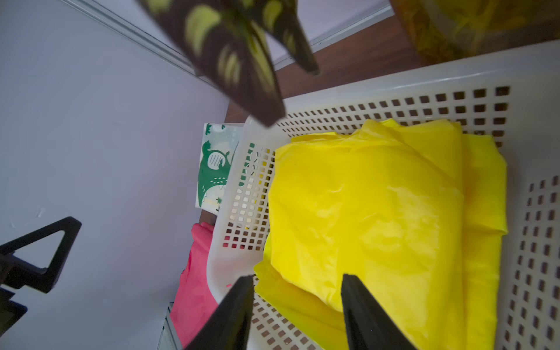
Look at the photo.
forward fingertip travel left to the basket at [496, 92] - 7.5 cm.
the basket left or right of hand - Right.
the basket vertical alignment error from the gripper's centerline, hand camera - Up: 7.6 cm.
